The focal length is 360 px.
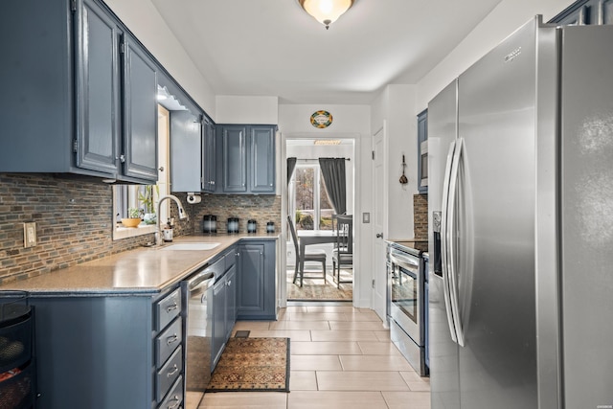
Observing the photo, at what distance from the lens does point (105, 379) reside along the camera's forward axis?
1.44 meters

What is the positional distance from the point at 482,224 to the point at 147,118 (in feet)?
6.18

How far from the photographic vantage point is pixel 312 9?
2.13 meters

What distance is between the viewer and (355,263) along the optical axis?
4.45 meters

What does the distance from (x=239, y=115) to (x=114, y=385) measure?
3.29 metres

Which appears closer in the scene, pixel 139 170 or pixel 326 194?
pixel 139 170

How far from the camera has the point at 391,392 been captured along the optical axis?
2.45m

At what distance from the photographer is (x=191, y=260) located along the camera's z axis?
2.19 metres

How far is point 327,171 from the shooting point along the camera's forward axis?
23.0ft

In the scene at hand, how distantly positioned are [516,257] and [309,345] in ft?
8.02

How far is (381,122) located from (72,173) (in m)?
3.14

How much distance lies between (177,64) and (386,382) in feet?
9.33

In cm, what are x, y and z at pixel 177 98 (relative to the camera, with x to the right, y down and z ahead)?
(-103, -85, 286)

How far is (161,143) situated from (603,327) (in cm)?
355

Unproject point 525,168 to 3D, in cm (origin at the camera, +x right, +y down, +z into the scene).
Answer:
(68, -11, 112)

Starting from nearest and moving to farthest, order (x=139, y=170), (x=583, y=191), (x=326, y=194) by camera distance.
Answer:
1. (x=583, y=191)
2. (x=139, y=170)
3. (x=326, y=194)

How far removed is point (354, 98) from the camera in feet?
13.9

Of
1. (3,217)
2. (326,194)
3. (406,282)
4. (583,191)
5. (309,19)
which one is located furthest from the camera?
(326,194)

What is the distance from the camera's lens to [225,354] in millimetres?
3014

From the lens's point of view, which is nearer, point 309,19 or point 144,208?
point 309,19

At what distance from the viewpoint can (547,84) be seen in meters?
1.06

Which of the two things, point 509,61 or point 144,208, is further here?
point 144,208

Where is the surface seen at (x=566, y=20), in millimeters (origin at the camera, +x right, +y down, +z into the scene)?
(1237, -875, 1706)
